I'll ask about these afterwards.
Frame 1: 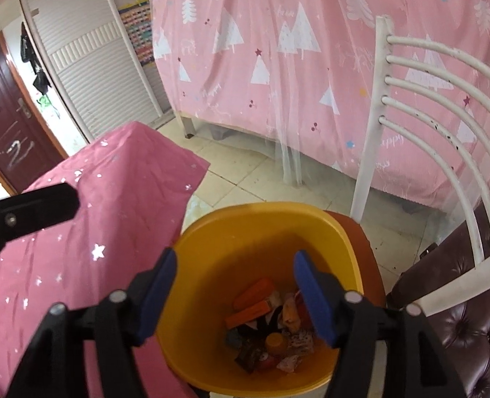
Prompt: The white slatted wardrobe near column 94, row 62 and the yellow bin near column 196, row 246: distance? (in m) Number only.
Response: 2.005

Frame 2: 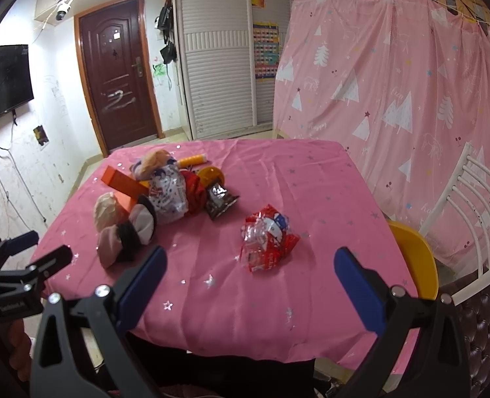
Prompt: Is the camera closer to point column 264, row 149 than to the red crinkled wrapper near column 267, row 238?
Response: No.

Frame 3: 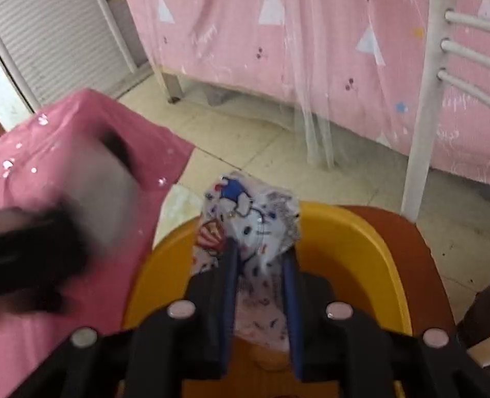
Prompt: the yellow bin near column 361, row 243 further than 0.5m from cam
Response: No.

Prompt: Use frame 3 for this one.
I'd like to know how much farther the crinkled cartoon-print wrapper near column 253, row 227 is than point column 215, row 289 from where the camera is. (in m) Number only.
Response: 0.029

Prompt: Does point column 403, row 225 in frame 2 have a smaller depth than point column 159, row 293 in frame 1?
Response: No.

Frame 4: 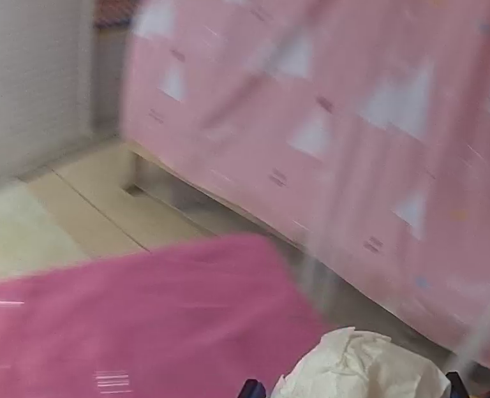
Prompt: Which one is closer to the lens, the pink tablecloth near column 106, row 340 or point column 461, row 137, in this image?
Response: pink tablecloth near column 106, row 340

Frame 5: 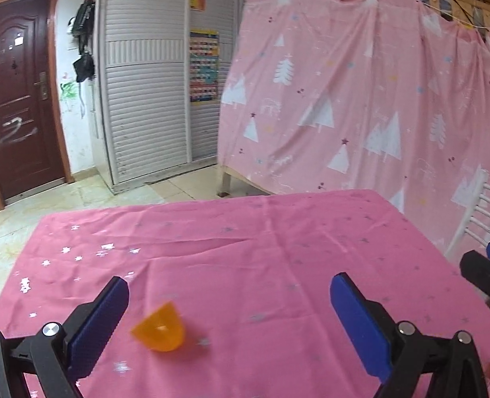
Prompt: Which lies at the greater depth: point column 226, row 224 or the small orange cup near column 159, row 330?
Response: point column 226, row 224

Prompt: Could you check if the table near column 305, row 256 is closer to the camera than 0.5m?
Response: Yes.

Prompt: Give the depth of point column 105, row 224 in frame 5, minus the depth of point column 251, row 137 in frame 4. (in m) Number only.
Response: -0.968

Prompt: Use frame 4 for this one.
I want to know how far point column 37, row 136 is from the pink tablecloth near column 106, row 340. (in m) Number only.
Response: 1.947

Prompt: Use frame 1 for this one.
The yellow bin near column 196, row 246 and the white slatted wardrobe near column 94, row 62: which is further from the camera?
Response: white slatted wardrobe

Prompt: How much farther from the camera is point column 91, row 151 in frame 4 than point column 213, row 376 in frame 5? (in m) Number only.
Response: 1.976

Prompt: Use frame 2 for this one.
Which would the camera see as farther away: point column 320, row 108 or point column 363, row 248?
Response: point column 320, row 108

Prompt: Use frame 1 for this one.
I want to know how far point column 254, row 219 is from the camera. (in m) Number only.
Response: 0.295

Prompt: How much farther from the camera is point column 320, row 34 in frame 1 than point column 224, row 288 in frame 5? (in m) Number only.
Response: 0.396

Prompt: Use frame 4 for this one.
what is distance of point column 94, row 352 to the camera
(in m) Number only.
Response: 0.250

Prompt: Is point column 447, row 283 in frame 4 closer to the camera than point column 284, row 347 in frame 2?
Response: No.

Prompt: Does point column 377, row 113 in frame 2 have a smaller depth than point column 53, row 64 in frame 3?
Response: Yes.

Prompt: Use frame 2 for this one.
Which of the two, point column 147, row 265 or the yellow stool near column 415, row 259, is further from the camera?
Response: yellow stool near column 415, row 259

